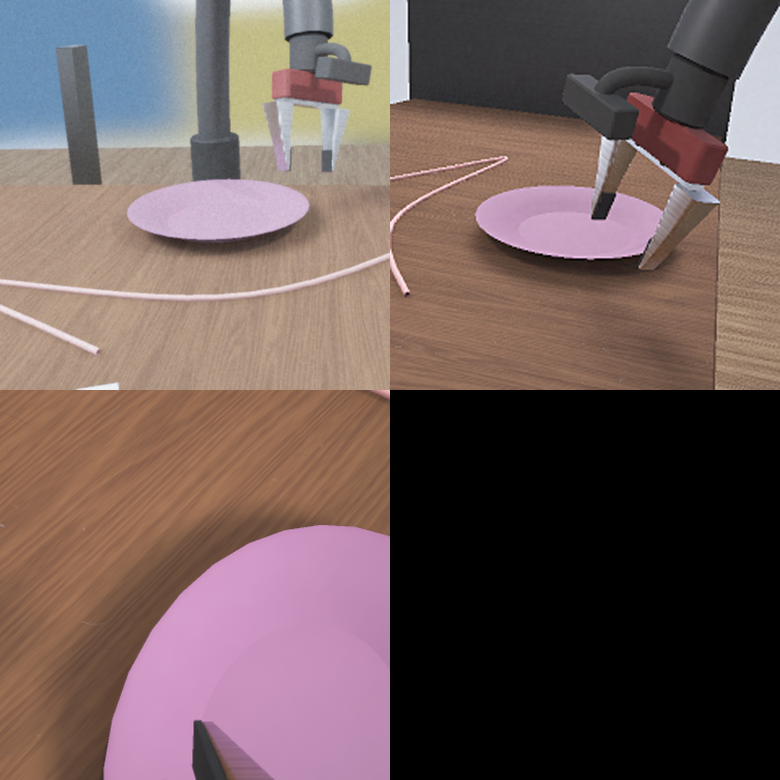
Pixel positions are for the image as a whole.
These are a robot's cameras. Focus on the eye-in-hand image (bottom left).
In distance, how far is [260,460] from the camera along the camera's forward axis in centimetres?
18.2

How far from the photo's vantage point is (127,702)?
0.129 metres

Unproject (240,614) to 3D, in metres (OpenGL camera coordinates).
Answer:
(0.018, -0.013, -0.162)

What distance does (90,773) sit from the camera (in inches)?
5.59

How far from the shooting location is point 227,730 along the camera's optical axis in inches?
6.51

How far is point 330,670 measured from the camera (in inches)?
7.47

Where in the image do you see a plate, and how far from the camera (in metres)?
(321, 692), 0.187 metres

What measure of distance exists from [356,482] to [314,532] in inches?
2.37

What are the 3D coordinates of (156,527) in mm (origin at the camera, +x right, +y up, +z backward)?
(-19, 26, -159)

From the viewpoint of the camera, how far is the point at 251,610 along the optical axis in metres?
0.165

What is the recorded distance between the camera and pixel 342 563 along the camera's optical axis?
0.179 metres

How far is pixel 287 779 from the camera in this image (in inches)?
6.98
